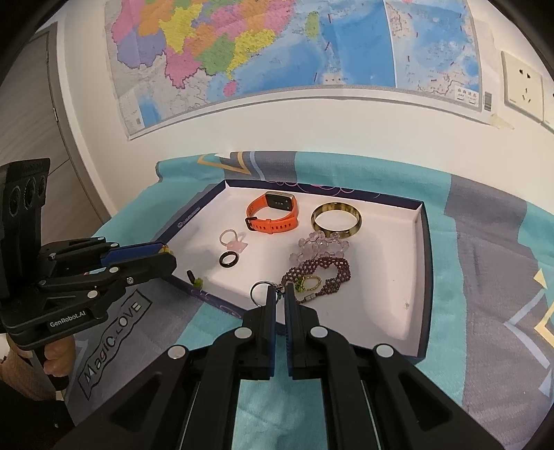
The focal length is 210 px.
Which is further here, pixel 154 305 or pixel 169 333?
pixel 154 305

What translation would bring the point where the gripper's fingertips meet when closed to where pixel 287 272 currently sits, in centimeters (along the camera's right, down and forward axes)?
(0.8, -0.6, 6.7)

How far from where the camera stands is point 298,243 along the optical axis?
0.23 metres

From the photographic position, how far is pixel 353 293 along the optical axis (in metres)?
0.18

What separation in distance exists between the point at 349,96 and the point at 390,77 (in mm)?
70

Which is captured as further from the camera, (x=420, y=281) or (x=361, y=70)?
(x=361, y=70)

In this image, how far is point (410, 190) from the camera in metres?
0.26

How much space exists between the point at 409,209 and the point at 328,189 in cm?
10.8

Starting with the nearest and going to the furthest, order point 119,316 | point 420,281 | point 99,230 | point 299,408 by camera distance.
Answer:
point 299,408 → point 420,281 → point 119,316 → point 99,230

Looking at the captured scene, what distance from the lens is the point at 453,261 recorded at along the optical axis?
0.17 m

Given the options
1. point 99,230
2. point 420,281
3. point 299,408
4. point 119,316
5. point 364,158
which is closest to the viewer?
point 299,408

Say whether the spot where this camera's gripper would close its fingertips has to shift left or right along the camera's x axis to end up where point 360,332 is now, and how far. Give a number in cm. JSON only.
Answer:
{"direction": "right", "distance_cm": 6.5}

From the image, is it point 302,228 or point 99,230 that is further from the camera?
point 99,230

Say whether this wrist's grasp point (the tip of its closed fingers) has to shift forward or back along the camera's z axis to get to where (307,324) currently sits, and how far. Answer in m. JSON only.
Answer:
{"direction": "back", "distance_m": 0.043}

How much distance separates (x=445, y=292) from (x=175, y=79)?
1.927ft

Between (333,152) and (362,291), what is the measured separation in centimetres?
23.1

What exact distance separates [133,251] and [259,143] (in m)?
0.30

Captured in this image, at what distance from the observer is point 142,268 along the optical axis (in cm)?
12.5

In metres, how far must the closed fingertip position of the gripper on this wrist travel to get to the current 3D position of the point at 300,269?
0.07

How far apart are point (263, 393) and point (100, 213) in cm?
149.5

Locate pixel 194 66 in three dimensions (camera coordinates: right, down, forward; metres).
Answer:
(-0.167, -0.345, 0.292)

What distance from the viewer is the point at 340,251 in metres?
0.21

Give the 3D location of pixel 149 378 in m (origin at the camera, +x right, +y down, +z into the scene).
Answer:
(-0.042, 0.045, 0.049)

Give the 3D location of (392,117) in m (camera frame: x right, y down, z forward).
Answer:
(0.161, -0.171, 0.230)

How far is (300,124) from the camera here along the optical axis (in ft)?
1.01

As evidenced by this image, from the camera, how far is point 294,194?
287 mm

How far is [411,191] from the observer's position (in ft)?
0.86
